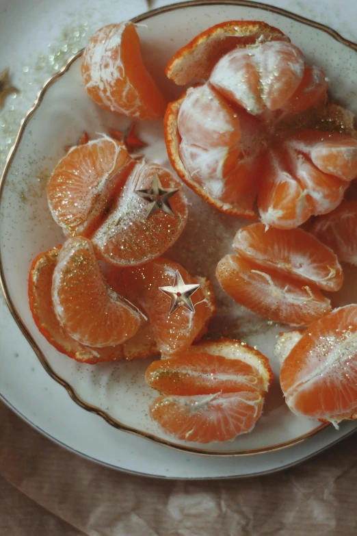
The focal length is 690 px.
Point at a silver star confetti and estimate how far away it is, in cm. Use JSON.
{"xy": [157, 197], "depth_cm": 25.8}
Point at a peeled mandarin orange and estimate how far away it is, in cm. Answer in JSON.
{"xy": [269, 134], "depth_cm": 27.2}
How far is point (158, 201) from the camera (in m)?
0.258
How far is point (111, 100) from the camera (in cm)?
26.9
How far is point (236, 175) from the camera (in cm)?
26.1
